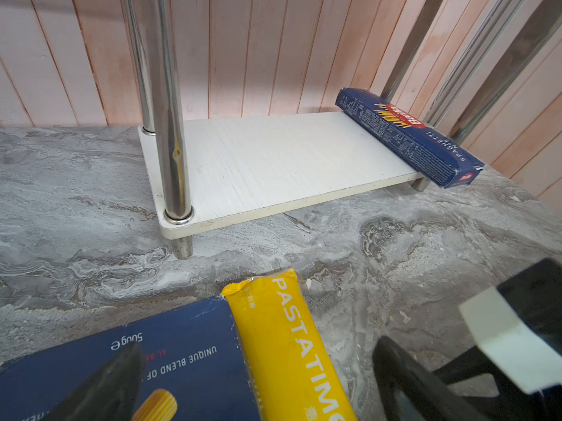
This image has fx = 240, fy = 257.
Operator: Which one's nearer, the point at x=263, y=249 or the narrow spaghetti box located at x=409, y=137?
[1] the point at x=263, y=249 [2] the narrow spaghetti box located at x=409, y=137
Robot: 1
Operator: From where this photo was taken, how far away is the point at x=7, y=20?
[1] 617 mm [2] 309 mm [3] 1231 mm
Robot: 2
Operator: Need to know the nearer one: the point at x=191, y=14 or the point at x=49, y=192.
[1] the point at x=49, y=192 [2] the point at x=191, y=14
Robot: 1
